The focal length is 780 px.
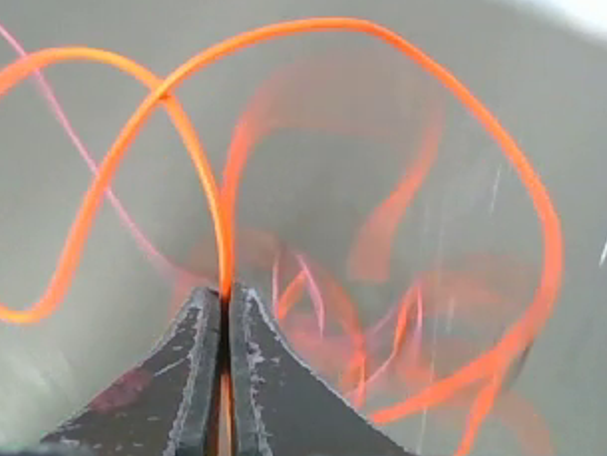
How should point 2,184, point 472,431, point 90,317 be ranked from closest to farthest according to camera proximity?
point 472,431, point 90,317, point 2,184

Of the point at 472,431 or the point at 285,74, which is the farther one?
the point at 285,74

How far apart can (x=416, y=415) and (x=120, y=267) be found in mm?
173

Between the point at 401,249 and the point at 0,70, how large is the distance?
0.875 ft

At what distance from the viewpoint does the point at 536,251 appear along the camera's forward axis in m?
0.405

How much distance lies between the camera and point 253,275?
0.415 meters

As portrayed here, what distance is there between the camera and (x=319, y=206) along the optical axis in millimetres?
422

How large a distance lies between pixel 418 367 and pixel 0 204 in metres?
0.251

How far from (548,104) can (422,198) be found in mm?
86

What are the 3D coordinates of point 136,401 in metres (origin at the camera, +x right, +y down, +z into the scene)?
(-0.019, 0.020, 0.089)

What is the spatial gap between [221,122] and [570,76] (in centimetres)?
19.3

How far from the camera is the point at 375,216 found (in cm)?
41.8

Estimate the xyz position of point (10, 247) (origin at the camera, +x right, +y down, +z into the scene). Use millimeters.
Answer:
(-166, 11, 433)

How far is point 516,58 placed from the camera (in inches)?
17.18

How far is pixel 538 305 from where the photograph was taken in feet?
1.302

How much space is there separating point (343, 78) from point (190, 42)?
9.5 centimetres

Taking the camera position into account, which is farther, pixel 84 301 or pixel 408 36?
pixel 408 36

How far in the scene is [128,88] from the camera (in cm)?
45.4

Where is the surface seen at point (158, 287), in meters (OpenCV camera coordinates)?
(-0.079, 0.032, 0.418)

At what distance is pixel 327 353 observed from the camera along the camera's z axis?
0.400m

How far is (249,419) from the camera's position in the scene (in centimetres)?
8.7

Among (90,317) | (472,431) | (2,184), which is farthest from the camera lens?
(2,184)
